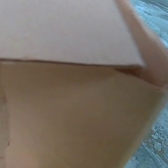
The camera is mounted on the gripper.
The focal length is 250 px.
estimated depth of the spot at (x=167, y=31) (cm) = 25.2
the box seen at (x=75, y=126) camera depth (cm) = 6.5
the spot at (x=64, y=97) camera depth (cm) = 6.0
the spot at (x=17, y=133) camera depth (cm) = 7.8
